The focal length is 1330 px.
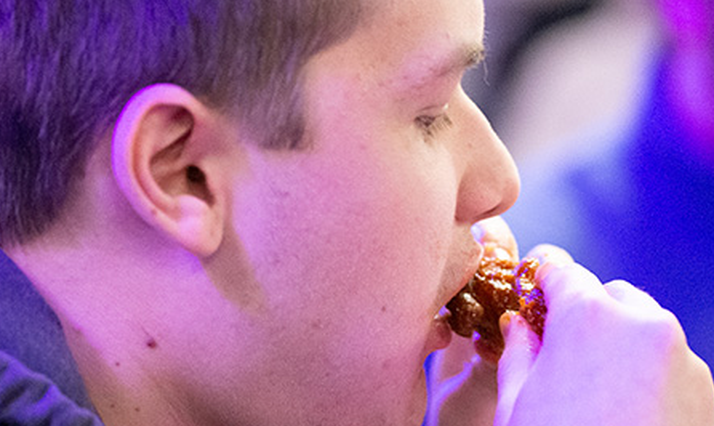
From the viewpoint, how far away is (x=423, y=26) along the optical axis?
1.17 m

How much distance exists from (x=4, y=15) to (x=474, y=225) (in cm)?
50

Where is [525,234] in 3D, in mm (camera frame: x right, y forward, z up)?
(278, 2186, -36)

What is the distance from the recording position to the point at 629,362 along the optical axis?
1114mm

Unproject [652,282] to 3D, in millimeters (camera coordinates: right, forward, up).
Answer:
(489, 2186, -116)

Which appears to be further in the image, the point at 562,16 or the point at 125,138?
the point at 562,16

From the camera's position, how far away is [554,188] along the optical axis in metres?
2.29

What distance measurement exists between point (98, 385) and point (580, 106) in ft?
9.61

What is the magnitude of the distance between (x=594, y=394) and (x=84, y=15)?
53 centimetres

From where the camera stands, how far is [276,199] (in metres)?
1.15

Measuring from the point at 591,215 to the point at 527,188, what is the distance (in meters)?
0.15

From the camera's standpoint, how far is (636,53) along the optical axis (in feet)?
13.1

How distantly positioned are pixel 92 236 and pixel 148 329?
94mm

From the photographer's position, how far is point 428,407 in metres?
1.40

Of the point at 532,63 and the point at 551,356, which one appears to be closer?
the point at 551,356

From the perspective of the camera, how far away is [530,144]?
4.02m

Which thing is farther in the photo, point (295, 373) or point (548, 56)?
point (548, 56)

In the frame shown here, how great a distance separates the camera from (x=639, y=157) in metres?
2.26

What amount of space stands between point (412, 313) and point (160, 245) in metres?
0.23

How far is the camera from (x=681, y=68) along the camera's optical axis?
2.28 meters

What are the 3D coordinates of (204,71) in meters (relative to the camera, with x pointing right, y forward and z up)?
(-0.13, 1.12, 0.12)
